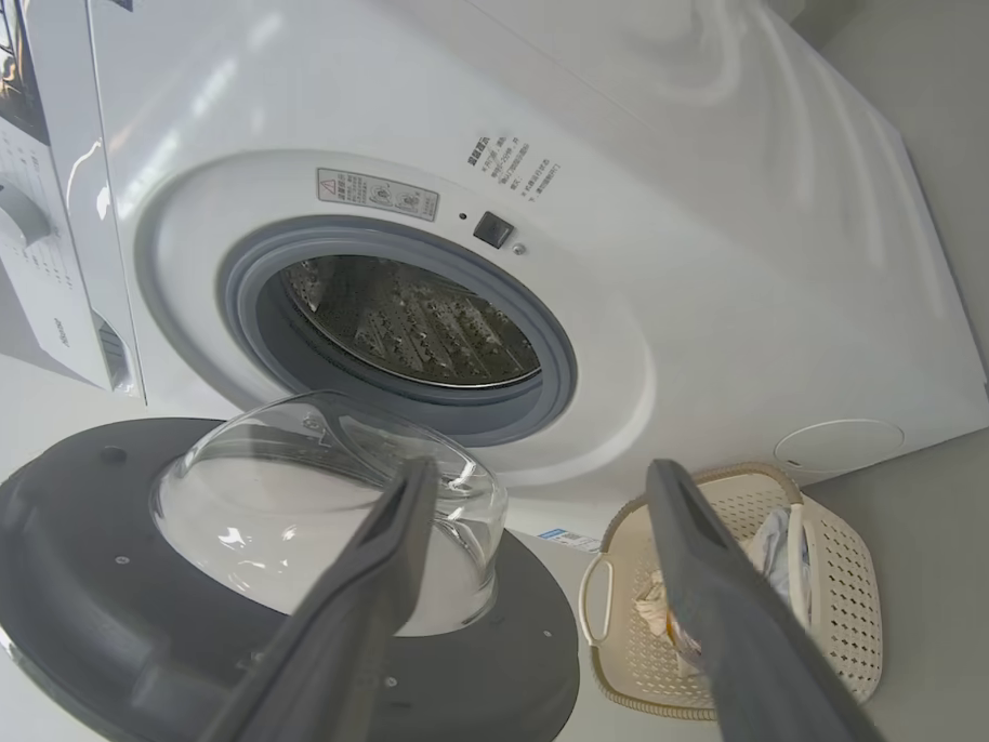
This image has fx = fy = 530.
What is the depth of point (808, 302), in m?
0.35
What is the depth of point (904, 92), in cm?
67.6
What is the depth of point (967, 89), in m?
0.59
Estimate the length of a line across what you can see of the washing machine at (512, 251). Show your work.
Actual size: about 89.3 cm
Endpoints: (0, 251), (941, 251)
Size in the image = 941 - 0 = 941 px
